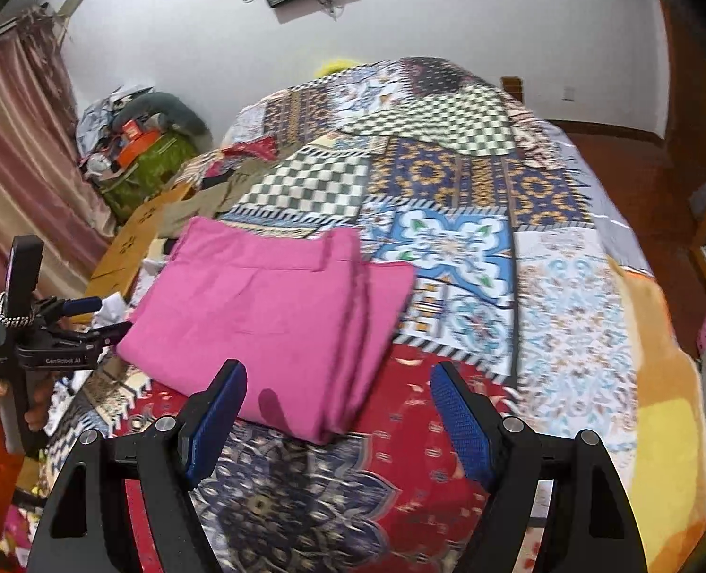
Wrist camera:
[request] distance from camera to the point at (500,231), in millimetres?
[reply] Around 282 mm
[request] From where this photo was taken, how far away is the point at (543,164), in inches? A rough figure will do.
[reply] Around 12 in
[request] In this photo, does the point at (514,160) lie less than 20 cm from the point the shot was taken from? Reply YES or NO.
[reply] NO
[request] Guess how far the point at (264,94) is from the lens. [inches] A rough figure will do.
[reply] Around 51 in
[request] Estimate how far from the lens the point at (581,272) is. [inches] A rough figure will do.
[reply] Around 8 in
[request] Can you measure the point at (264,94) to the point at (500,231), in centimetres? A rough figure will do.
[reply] Around 155 cm
